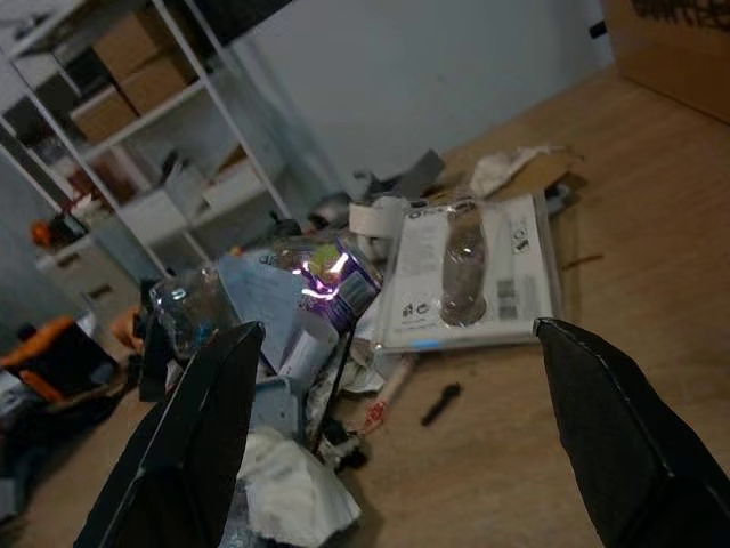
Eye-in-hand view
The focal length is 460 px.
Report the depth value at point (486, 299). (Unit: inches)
11.6
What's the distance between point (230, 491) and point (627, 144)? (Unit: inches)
16.9
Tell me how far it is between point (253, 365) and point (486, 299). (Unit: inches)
8.7
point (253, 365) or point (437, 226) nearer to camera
point (253, 365)
